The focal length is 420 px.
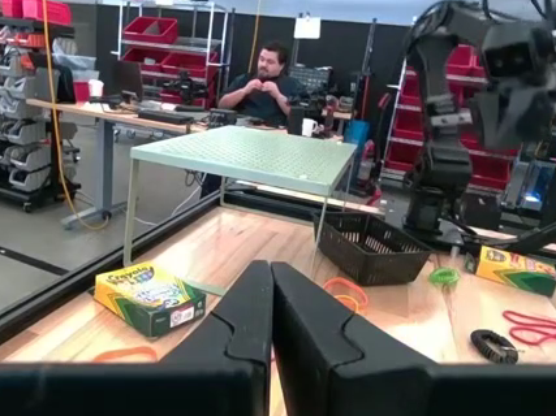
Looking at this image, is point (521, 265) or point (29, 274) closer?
point (521, 265)

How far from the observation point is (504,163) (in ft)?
12.116

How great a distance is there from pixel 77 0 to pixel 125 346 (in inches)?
206.42

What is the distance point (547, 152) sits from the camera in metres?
3.597

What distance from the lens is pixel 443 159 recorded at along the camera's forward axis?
703 mm

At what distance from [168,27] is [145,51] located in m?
0.395

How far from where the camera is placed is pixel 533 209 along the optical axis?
3681 millimetres

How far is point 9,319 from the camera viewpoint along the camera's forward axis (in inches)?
13.92

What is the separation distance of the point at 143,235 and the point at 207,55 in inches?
175.06

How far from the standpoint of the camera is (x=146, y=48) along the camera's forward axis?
484.4cm

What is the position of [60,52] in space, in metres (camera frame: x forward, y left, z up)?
(2.519, 1.373, 0.984)

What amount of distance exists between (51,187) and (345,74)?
297.2cm

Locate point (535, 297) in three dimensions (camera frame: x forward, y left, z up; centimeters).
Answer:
(61.8, -35.3, -12.3)

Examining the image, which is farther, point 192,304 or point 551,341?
point 551,341

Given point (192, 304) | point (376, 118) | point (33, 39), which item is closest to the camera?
point (192, 304)

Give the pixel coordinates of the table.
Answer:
(249,157)

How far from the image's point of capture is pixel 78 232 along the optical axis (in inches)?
99.04

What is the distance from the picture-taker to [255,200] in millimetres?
811
